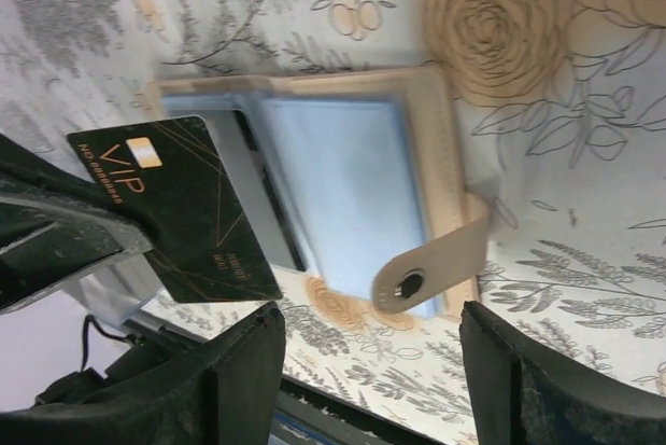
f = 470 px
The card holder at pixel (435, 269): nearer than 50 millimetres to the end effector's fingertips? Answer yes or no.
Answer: Yes.
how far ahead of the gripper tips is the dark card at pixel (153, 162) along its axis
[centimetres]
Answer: Approx. 4.5 centimetres.
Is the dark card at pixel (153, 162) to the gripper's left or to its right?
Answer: Left.
